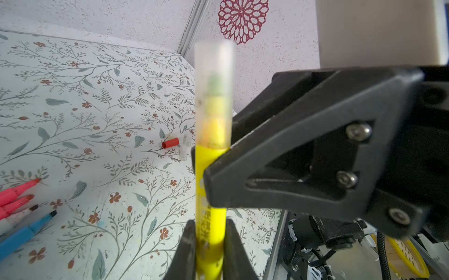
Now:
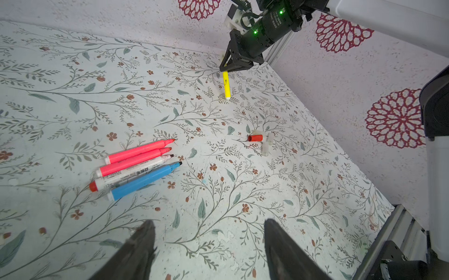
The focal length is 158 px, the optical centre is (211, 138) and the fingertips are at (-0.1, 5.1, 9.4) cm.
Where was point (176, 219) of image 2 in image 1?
out of view
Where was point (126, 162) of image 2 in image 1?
out of view
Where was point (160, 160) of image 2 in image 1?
[4, 226]
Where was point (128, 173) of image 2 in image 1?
out of view
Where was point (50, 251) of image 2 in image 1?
out of view
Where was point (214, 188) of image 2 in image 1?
[117, 226]
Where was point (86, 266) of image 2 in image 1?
out of view
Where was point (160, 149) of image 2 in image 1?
[5, 205]
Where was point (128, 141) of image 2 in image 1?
out of view
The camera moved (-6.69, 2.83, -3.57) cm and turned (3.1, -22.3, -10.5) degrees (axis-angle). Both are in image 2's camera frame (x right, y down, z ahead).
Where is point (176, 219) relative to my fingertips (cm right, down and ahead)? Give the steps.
Same point in image 1: out of view, so can't triangulate
Estimated depth ≈ 24.9 cm
Right of the camera ≈ -5.5 cm
Down from the camera ≈ 12.1 cm
Offset = (right, down, depth) - fingertips = (-5.5, 12.1, 24.9) - (-0.1, 5.1, 9.4) = (-5.4, 7.0, 15.5) cm
Is that point where the fingertips would close? no
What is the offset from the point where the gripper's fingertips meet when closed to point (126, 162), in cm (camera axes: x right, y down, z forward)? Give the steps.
Same point in image 1: out of view, so can't triangulate
Estimated depth ≈ 25.3 cm
Right of the camera = (x - centre x) * depth / focal length = (126 - 211) * 25.3 / 158 = -13.6 cm
Down from the camera = (y - centre y) * depth / focal length = (162 - 138) * 25.3 / 158 = 3.8 cm
Offset = (right, down, depth) - fingertips = (-13.6, 3.8, 25.3) - (-0.1, 5.1, 9.4) = (-13.5, -1.3, 15.9) cm
Is that point where the fingertips would close? no
